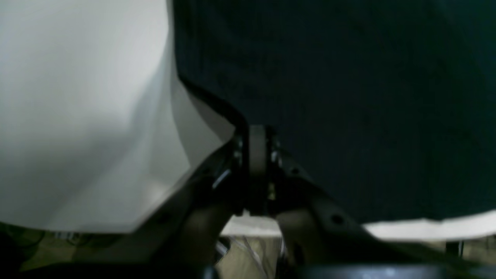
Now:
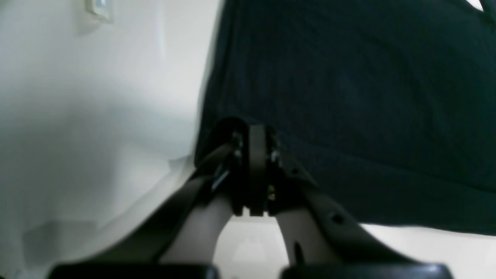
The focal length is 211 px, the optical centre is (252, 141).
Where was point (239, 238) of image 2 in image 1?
hidden
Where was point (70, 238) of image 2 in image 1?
[69, 158]
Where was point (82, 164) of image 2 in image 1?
[65, 85]
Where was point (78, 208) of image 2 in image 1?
[70, 128]
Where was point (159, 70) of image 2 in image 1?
out of view
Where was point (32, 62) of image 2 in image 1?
out of view
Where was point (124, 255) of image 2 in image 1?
on the gripper
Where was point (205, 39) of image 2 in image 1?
out of view
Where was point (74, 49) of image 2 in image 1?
out of view
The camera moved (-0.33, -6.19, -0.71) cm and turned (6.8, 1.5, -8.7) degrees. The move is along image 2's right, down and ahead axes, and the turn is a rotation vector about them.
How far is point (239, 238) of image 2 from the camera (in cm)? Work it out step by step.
In image 1: hidden, so can't triangulate
Depth by eye ~ 17.1 cm
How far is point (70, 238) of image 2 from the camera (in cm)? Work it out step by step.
In image 1: (69, 158)
Lens distortion: small
Without the rotation = (69, 158) rotated by (-6.8, -1.5, 8.7) degrees = (55, 155)
Parallax in y = 155 - 238 = -83 px
Pixels from centre = 155 - 141 = 14 px
Depth = (focal length * move down - pixels from centre * move ahead) / parallax = (211 * (-6.19) - 14 * (-0.71)) / (-83) = (-1306.09 - (-9.94)) / (-83) = -1296.15 / (-83) = 15.6 cm
